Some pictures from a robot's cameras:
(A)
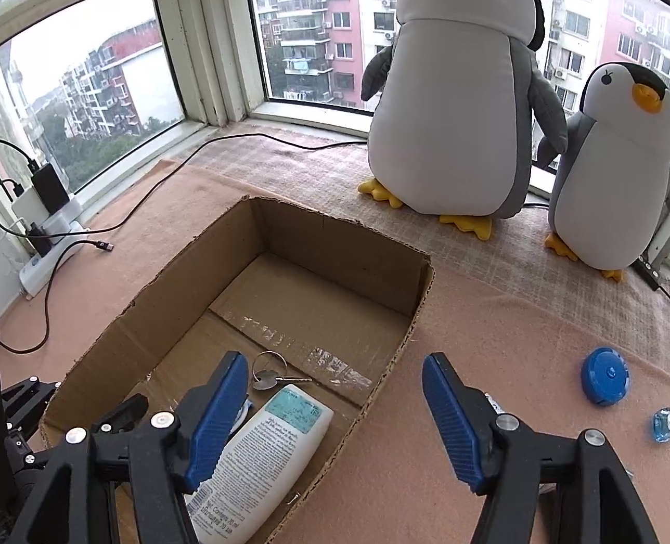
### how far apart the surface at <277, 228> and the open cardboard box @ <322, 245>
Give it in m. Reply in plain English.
0.047 m

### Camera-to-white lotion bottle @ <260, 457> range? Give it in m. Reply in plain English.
Approximately 0.153 m.

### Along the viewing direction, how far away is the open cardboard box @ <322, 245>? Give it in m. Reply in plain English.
That's 0.250 m.

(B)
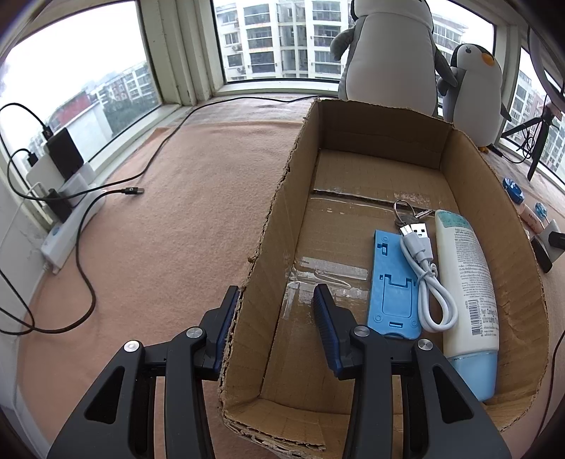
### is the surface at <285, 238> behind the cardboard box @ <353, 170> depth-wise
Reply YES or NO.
NO

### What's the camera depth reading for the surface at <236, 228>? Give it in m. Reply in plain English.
It's 0.175 m away.

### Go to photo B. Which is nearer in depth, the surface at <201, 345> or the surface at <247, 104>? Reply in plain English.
The surface at <201, 345>.

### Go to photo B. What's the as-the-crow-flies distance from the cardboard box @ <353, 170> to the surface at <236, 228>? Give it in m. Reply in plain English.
My estimate is 0.128 m.

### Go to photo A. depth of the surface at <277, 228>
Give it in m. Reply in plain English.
Somewhere near 0.269 m.

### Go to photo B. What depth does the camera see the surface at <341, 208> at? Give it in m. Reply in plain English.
Approximately 0.174 m.

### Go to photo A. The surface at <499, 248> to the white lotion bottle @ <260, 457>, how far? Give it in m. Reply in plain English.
Straight line: 0.274 m.

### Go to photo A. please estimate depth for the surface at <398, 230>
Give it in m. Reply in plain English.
It's about 0.312 m away.

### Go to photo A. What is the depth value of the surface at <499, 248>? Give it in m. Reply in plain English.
0.288 m or so.

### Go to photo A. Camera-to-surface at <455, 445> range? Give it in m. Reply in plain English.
It's 0.074 m away.

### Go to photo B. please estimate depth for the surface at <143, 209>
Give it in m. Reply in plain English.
That's 0.202 m.

